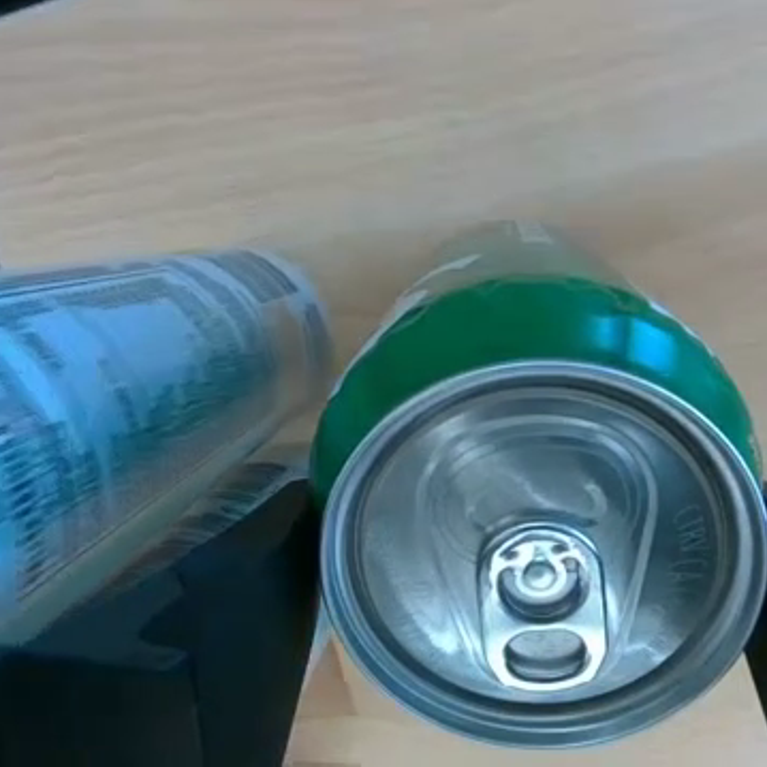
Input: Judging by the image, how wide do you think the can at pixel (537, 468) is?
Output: It measures about 6.0 cm.
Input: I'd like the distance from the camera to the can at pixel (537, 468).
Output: The can at pixel (537, 468) sits about 8.2 cm away.
